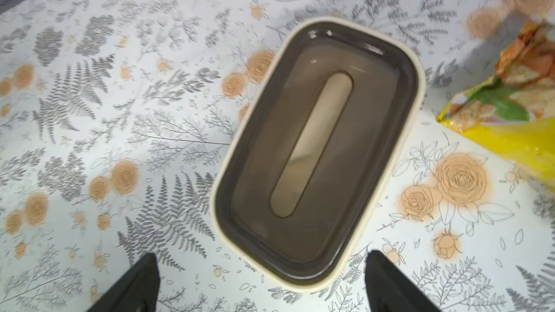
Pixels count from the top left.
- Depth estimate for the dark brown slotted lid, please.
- Maybe 8.1 inches.
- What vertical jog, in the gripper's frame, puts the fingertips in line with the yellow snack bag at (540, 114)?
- Move 0.5 inches up.
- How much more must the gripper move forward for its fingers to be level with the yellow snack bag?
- About 4.1 inches, forward only.
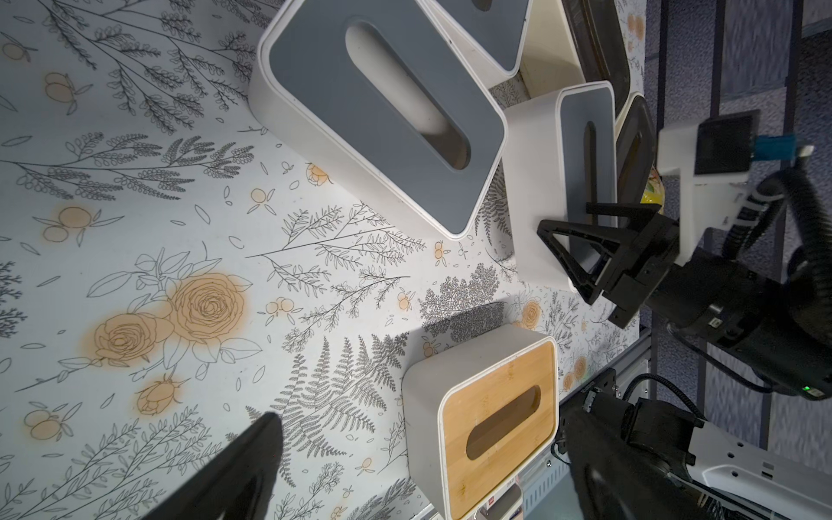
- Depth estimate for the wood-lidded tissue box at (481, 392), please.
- Maybe 10.5 inches.
